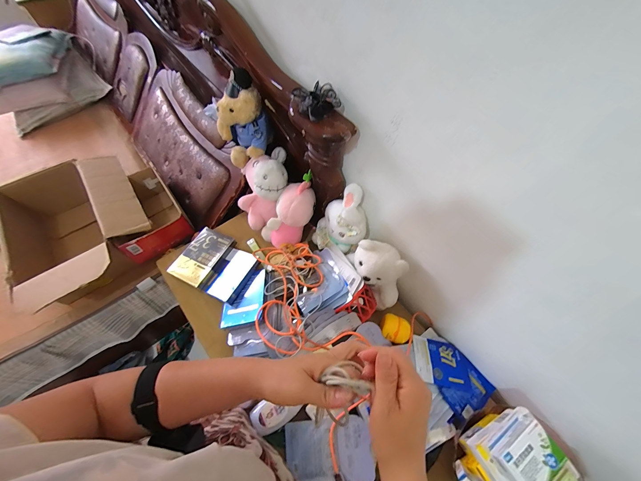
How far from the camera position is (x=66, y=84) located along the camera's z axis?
1379mm

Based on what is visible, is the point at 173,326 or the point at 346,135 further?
the point at 173,326

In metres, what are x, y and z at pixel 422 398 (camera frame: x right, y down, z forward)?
(0.099, 0.155, 0.266)

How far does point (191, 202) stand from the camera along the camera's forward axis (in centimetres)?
98.8

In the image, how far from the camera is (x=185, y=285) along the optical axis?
2.793 feet

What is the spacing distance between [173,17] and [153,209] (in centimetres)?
70.1

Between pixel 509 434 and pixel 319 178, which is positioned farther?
pixel 319 178

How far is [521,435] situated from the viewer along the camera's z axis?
19.23 inches

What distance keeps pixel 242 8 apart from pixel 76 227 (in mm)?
965

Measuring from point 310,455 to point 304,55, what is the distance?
2.929ft

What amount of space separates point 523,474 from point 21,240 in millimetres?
1573

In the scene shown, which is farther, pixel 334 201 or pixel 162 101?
pixel 162 101

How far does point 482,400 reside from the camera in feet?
2.199

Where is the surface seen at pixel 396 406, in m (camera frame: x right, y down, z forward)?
(0.073, 0.159, 0.260)

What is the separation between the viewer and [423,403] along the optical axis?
264 millimetres

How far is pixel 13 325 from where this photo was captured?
844mm

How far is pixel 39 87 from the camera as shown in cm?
127.8

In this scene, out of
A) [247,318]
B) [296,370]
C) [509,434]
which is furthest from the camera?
[247,318]

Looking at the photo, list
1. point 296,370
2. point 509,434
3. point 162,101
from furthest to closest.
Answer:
point 162,101, point 509,434, point 296,370

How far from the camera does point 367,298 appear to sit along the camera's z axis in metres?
0.692

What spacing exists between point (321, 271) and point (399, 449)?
50.3 cm

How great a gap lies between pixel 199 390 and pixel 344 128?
497 millimetres

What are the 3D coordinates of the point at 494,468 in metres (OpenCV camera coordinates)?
(0.323, 0.425, 0.506)
